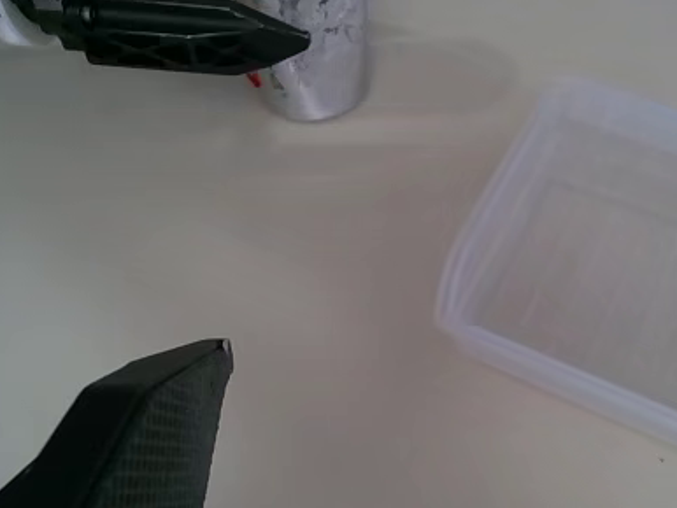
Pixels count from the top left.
the spot at (230, 142) depth (from camera) (millimetres) ... 316
depth of the spot at (625, 365) (millimetres) ... 233
camera range to the spot at (270, 163) (millimetres) ... 306
the spot at (444, 55) or the spot at (583, 372) farther away ... spot at (444, 55)
the spot at (460, 347) depth from viewpoint (millimetres) ... 241
true distance the spot at (625, 365) to the spot at (460, 347) (millimetres) ... 58
Euclidean the spot at (591, 167)–the spot at (583, 372) (millimetres) ... 102
distance camera to the spot at (591, 167) (millimetres) ... 288
